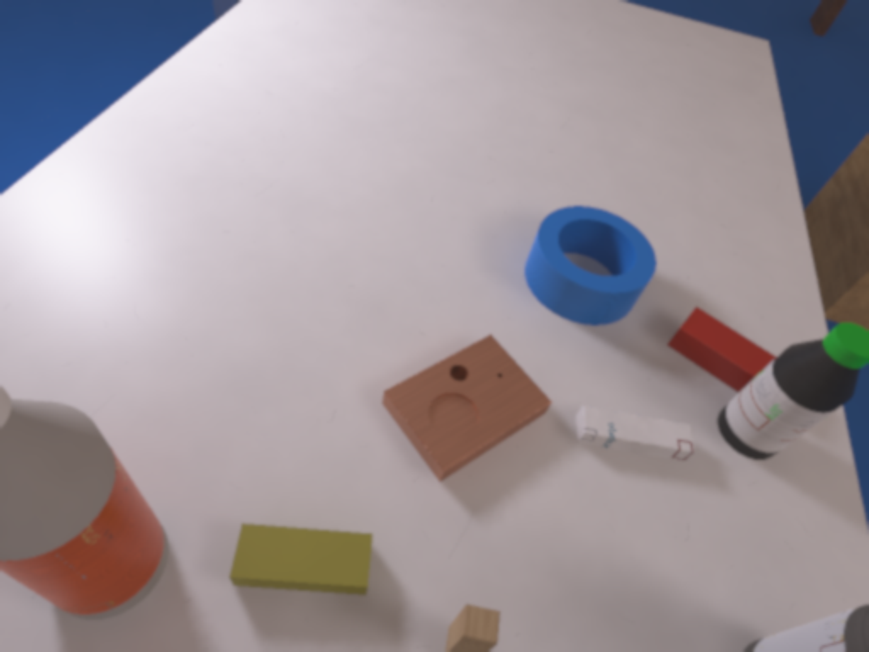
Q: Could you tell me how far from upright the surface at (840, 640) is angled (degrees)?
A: 0
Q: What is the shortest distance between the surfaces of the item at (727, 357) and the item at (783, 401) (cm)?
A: 0.6
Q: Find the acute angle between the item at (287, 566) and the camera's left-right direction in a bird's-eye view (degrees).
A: 2
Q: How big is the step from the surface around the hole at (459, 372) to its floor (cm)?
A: 1.4
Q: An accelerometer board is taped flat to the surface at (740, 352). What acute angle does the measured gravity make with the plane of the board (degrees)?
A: 90
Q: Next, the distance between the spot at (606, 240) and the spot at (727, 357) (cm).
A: 15.9
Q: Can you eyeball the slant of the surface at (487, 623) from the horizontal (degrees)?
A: 0
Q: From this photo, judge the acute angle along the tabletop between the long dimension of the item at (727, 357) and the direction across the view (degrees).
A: 40
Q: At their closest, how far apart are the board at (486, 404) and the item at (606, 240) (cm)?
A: 8.1
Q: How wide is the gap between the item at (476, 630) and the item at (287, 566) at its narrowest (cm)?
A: 5.7
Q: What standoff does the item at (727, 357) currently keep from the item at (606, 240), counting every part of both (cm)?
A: 4.6
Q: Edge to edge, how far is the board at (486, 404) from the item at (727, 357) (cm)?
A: 15.3
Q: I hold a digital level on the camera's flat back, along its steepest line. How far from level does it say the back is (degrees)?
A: 39
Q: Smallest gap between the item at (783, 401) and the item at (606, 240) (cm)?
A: 11.9
